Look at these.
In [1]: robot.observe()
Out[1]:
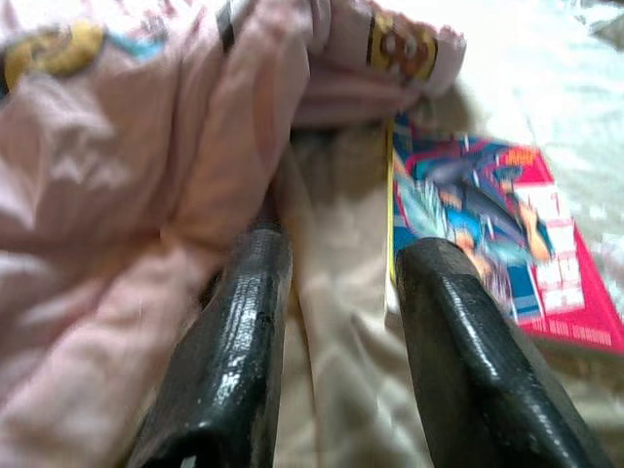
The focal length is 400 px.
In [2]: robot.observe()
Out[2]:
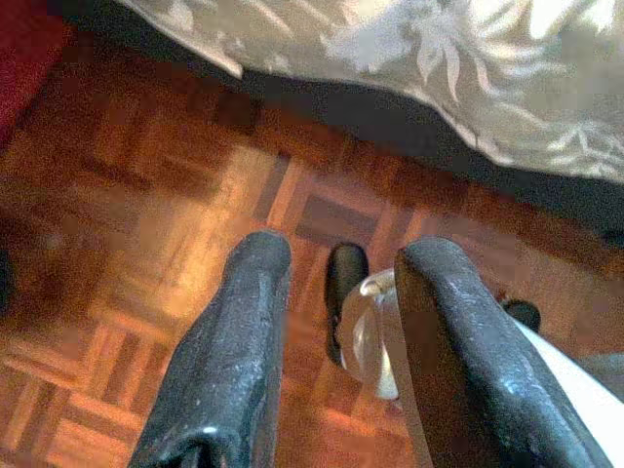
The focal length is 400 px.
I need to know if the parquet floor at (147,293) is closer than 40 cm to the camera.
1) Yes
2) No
2
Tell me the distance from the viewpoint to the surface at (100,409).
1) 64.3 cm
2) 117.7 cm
1
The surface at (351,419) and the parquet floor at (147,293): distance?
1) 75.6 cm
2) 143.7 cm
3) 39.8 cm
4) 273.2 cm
3
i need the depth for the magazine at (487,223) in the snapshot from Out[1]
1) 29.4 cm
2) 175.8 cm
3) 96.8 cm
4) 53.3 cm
1
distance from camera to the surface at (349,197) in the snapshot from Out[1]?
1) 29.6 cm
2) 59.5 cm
1
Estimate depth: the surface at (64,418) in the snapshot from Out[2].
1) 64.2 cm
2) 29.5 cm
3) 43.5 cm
1
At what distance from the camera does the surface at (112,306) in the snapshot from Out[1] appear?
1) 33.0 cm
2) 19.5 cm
2
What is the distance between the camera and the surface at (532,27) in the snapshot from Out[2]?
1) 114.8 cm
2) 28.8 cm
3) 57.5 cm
2
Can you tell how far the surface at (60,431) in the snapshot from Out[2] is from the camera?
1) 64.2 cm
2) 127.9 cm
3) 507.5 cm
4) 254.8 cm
1
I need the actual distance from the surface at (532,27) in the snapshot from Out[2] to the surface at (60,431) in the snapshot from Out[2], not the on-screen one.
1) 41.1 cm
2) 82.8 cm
2
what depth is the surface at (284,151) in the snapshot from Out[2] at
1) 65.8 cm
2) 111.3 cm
1
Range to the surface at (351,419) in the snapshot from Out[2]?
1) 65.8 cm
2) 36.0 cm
1
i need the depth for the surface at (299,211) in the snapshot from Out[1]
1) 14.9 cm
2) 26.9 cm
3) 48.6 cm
2
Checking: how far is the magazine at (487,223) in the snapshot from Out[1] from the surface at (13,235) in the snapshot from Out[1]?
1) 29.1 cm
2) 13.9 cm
1
